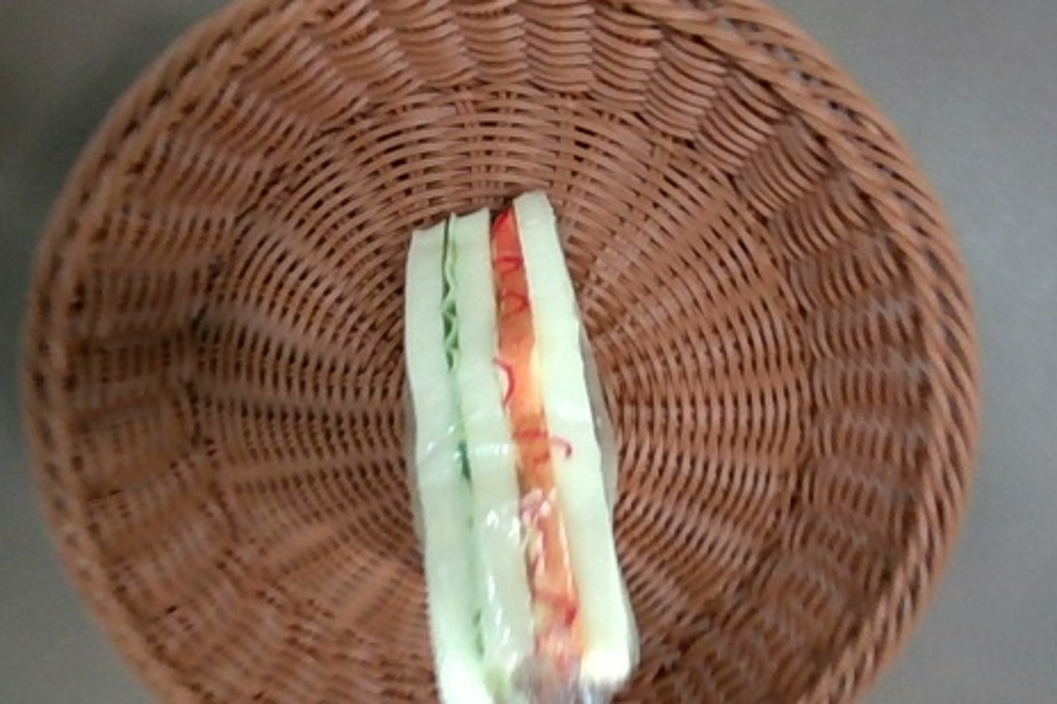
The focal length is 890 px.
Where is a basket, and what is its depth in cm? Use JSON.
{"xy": [256, 206], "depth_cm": 29.5}
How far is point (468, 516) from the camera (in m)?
0.228
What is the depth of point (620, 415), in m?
0.307
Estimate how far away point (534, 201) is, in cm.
27.1
